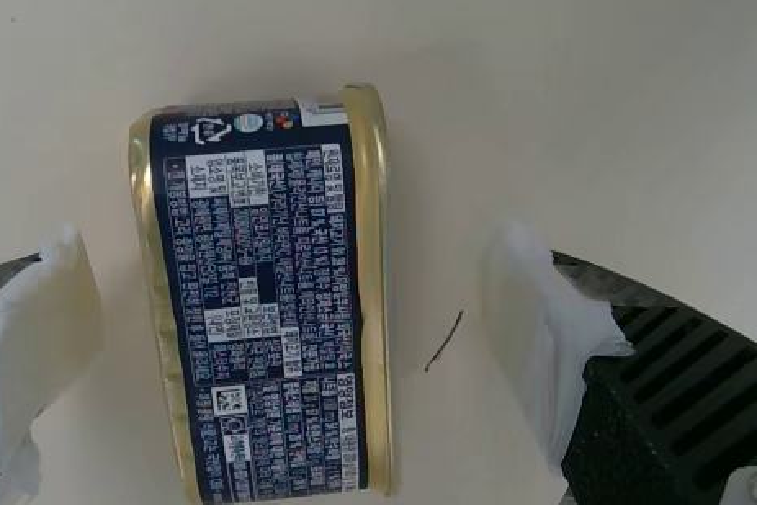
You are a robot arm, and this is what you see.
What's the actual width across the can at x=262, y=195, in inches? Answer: 1.9 in
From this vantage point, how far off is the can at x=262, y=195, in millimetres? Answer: 123 mm
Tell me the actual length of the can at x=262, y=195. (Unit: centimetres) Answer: 8.8 cm
